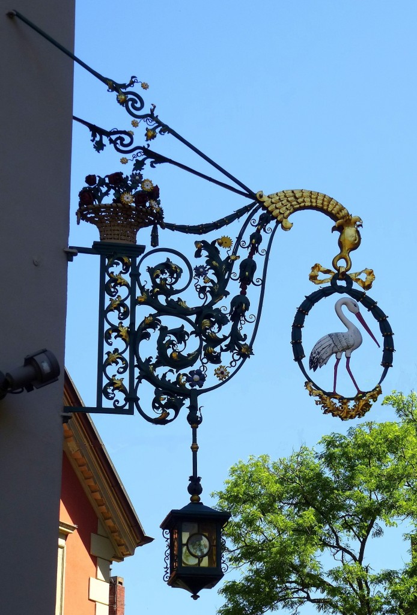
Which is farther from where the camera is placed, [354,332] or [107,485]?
[107,485]

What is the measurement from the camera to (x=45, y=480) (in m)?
11.3

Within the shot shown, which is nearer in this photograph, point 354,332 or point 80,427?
point 354,332

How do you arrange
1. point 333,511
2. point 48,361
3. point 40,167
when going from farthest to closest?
point 333,511 → point 40,167 → point 48,361

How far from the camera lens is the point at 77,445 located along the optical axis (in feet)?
72.1

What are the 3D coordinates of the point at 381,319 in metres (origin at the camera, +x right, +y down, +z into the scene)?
(1.23, 0.09, 13.73)

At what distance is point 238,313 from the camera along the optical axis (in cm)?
1301

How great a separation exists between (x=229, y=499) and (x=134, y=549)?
1456 cm

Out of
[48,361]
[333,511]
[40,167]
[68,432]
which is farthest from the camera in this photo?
[333,511]

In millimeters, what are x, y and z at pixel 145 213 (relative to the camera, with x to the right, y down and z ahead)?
(-427, -640, 13086)

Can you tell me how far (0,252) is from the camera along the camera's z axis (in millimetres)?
11497

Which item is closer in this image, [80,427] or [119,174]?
[119,174]

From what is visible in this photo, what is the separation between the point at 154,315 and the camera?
12.7 meters

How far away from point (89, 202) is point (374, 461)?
25992 millimetres

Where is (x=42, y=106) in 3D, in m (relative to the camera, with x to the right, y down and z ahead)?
(-1.09, -1.33, 12.71)

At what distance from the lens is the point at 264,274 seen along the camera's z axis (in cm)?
1331

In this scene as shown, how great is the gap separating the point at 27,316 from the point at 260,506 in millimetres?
26800

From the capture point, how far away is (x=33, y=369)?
10.4 m

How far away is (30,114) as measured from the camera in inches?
491

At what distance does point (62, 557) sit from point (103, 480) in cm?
154

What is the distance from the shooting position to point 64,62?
13245 mm

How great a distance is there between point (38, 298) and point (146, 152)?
1.83 meters

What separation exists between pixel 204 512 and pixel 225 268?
206cm
